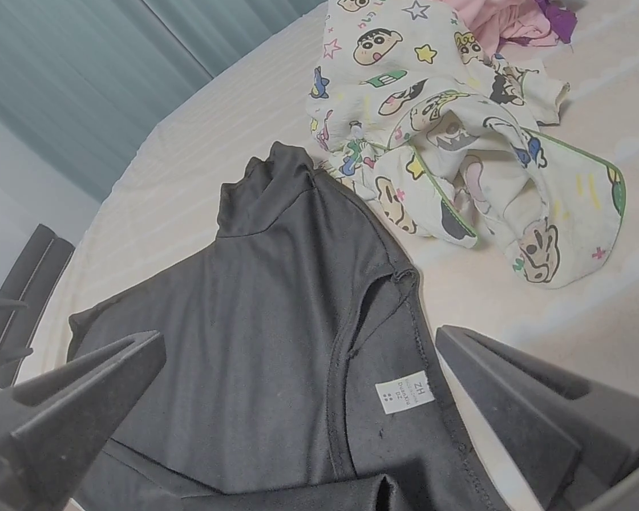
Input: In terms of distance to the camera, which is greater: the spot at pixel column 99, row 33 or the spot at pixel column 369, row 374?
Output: the spot at pixel column 99, row 33
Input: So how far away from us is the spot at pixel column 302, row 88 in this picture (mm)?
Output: 504 mm
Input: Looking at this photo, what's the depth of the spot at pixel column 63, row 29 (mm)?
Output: 987 mm
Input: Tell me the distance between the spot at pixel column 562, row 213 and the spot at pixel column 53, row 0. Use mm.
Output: 2185 mm
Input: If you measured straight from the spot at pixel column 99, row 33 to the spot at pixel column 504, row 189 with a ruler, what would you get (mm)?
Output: 1972 mm
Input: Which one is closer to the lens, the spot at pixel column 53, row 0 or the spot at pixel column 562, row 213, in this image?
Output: the spot at pixel column 562, row 213
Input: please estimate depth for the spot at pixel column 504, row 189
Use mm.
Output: 157 mm
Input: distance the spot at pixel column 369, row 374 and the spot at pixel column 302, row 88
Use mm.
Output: 505 mm
